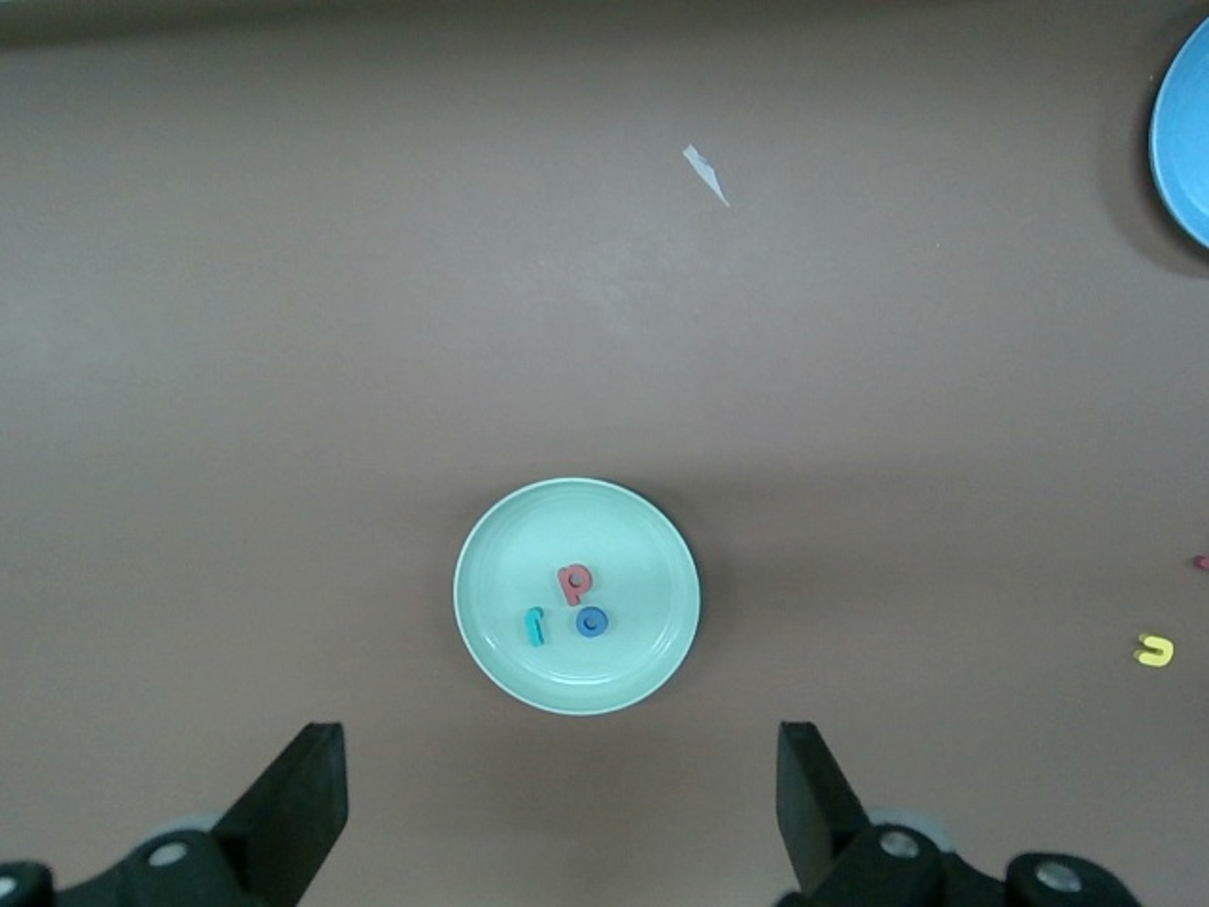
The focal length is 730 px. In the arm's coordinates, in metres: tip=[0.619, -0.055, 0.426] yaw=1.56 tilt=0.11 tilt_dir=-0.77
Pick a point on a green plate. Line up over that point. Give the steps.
Green plate: at (556, 524)
Where the gripper would land: (638, 448)
Gap right in the image ≈ -0.067 m
Gap up in the image ≈ -0.060 m
Image right, in the arm's axes = (cos(yaw), sin(yaw)) = (cos(1.56), sin(1.56)) = (0.011, 1.000)
Image up, in the arm's axes = (-sin(yaw), cos(yaw)) = (-1.000, 0.011)
Move = gap right · image right + gap up · image up = -0.067 · (0.011, 1.000) + (-0.060) · (-1.000, 0.011) = (0.059, -0.068) m
New position = tip + move = (0.619, -0.055) + (0.059, -0.068) = (0.678, -0.123) m
Distance to move = √(0.059² + (-0.068)²) = 0.090 m
Lined up to begin with (within 0.02 m)? 0.090 ≥ 0.02, so no
